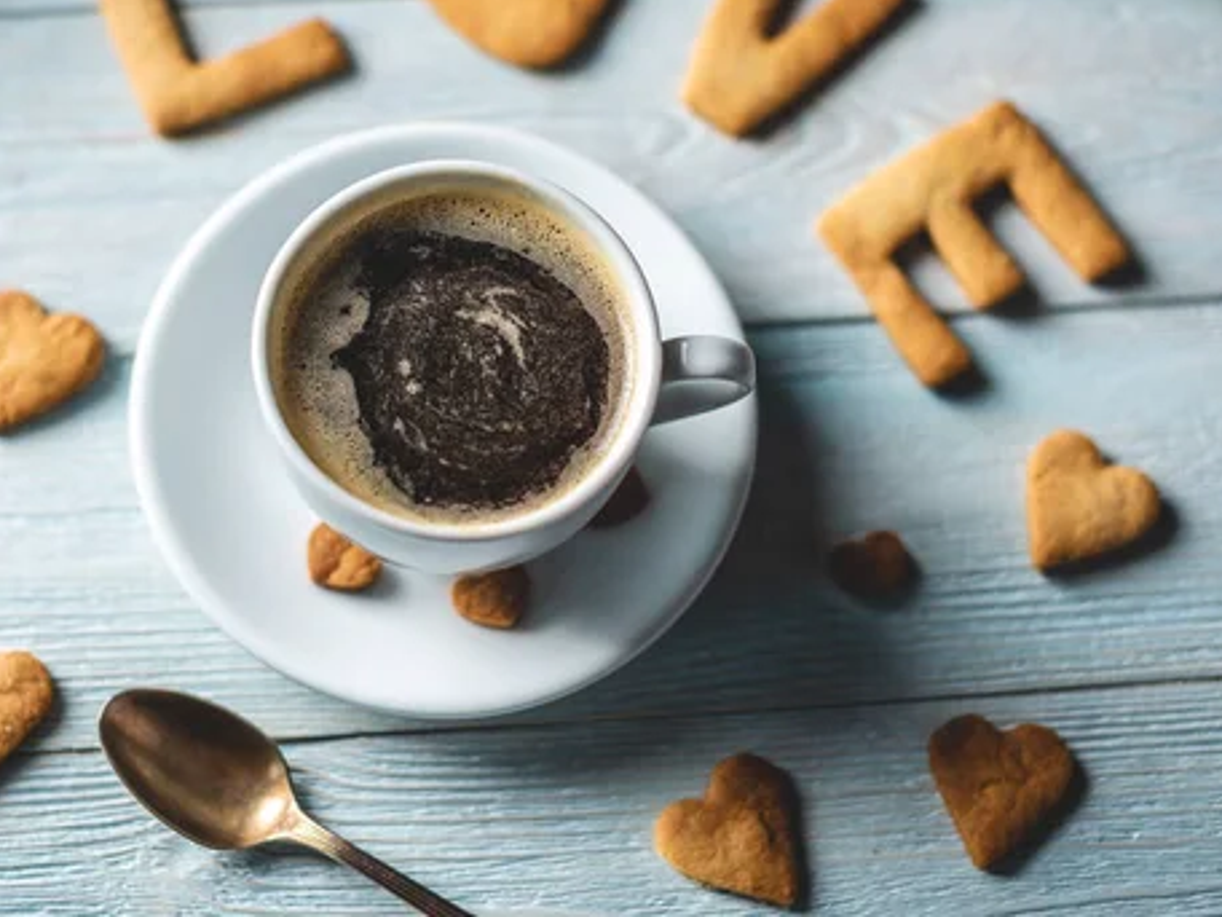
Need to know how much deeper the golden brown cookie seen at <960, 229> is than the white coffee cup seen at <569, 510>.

0.107 m

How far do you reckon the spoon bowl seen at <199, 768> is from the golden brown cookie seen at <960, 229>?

0.238 m

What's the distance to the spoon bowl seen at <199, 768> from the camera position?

0.594 m

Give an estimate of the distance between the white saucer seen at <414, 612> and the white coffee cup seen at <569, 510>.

0.061 m

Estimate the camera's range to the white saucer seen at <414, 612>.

0.578 m

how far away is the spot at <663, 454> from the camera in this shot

0.585 m

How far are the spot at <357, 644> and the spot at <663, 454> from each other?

0.085 m

